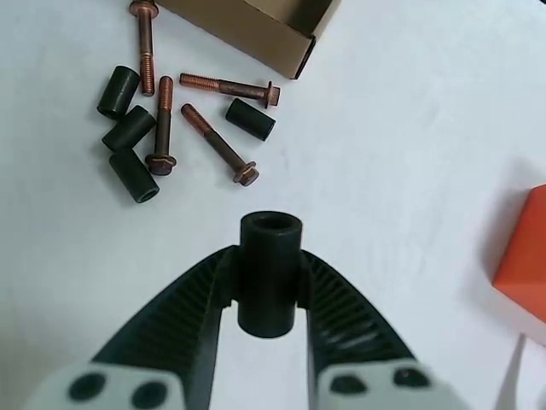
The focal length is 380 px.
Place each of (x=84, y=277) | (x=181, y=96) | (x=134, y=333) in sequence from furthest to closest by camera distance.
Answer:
1. (x=181, y=96)
2. (x=84, y=277)
3. (x=134, y=333)

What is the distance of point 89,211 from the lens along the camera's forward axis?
0.256 meters

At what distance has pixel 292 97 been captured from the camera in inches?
12.21

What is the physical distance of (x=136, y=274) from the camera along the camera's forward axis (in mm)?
253

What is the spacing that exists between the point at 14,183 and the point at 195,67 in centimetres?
14.9

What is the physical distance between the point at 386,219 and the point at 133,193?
18.8 cm

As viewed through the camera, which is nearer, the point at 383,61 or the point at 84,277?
the point at 84,277

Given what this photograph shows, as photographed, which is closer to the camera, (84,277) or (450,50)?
(84,277)

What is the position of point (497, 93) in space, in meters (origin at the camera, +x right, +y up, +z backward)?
(0.202, 0.104, -0.359)

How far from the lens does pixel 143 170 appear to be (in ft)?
0.845

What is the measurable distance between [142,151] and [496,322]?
0.299m

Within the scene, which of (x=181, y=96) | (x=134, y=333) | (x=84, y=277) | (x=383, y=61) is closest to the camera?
(x=134, y=333)

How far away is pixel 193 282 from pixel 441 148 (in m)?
0.279

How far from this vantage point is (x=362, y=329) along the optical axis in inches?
3.80

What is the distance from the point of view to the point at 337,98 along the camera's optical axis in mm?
319

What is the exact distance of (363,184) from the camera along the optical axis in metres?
0.306

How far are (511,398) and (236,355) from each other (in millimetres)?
213

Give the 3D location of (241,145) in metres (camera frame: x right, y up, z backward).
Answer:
(-0.030, 0.045, -0.291)

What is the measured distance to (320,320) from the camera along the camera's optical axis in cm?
10.0

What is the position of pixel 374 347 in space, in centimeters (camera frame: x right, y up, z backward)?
(2.2, -3.3, -9.0)

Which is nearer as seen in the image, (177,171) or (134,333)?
(134,333)

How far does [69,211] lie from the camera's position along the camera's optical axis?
25.3cm
